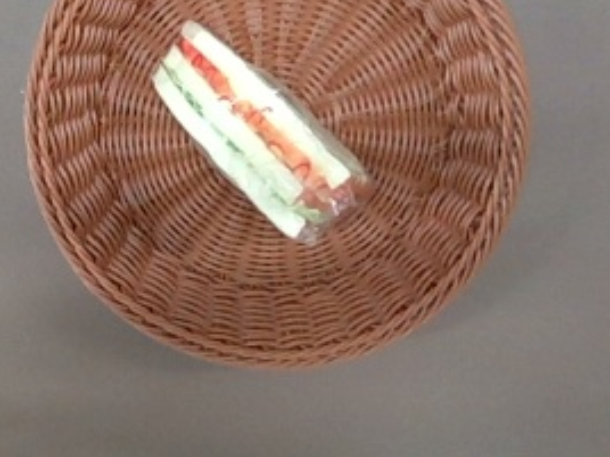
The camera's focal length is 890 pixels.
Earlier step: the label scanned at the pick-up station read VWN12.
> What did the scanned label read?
VWN12
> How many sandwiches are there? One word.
One
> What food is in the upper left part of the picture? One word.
Sandwich
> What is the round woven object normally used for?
holding or carrying things
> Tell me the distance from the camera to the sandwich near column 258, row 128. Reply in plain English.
The sandwich near column 258, row 128 sits about 0.470 m away.
